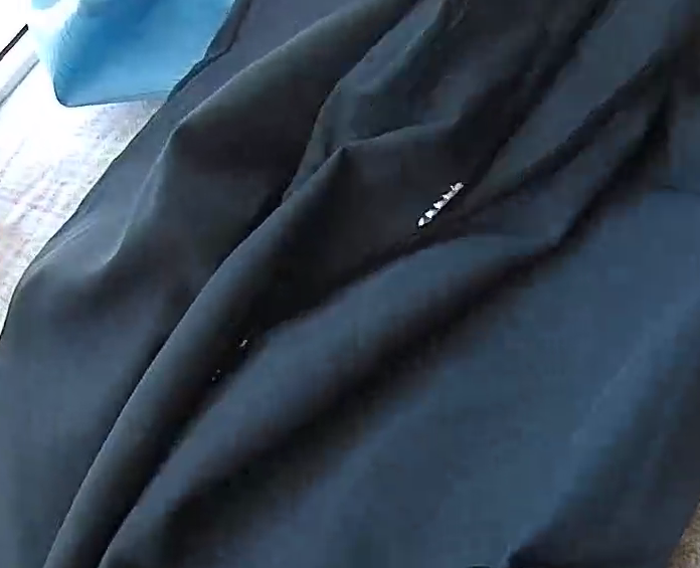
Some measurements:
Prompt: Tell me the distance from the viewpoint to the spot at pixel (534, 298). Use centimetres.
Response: 15 cm

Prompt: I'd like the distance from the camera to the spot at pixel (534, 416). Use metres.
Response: 0.13 m

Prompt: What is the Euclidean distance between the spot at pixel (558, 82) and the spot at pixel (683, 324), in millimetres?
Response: 78 mm

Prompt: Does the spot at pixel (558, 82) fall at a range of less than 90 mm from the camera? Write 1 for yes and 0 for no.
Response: 0

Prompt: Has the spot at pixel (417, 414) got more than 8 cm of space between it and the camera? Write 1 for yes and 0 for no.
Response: 1

